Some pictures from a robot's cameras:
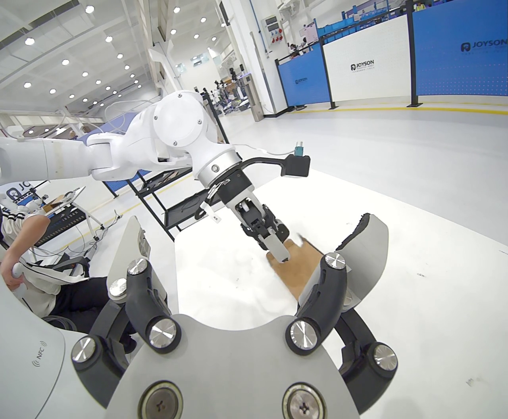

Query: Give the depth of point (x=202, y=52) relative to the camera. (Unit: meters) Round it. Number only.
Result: 4.9
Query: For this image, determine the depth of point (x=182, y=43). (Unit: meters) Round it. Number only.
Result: 4.7
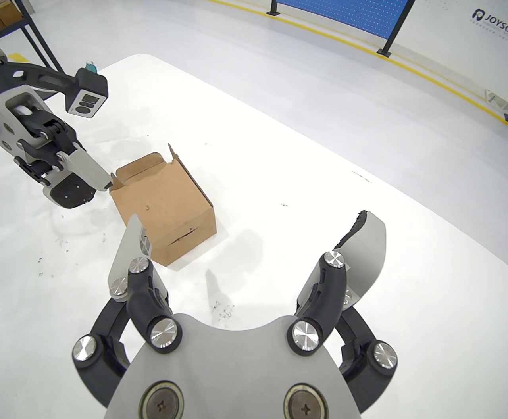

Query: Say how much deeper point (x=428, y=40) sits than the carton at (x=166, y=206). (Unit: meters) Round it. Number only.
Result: 1.5
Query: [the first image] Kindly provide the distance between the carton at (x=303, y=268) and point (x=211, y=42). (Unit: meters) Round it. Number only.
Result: 6.5
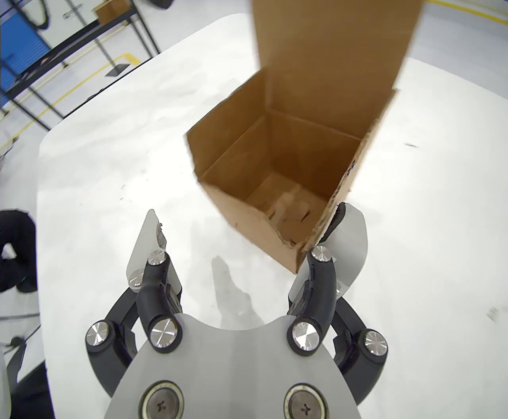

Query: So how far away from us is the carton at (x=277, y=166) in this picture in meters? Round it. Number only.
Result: 0.2
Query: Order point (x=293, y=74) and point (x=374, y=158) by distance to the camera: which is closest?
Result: point (x=293, y=74)
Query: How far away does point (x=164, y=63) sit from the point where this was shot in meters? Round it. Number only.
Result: 0.4
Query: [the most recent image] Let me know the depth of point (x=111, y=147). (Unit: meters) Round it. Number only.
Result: 0.3
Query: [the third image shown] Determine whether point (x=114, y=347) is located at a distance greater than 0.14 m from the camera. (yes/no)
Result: no
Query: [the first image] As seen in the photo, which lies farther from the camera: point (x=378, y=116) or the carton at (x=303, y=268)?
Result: point (x=378, y=116)
